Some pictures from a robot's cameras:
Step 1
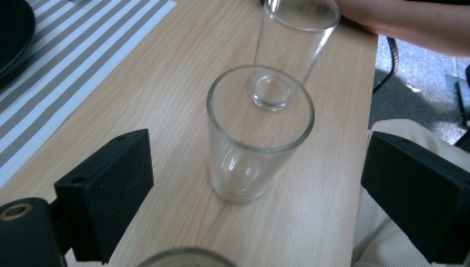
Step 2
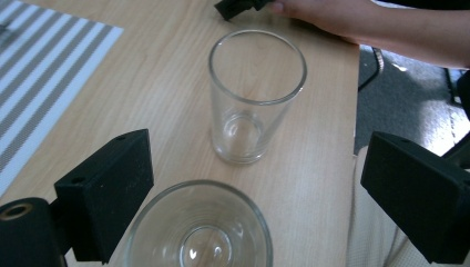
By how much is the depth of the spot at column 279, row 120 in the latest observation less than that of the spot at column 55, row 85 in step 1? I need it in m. 0.089
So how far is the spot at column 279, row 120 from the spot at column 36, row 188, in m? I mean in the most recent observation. 0.218
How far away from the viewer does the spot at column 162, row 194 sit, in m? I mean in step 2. 0.113
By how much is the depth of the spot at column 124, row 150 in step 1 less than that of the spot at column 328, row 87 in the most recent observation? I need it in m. 0.213
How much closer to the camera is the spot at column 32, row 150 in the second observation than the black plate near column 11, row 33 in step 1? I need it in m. 0.045
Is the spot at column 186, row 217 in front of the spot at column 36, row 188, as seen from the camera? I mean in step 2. Yes.
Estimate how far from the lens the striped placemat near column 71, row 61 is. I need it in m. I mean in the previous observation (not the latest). 0.281
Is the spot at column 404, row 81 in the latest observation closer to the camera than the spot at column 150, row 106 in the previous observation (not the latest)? No.
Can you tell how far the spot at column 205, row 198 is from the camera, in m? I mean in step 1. 0.218
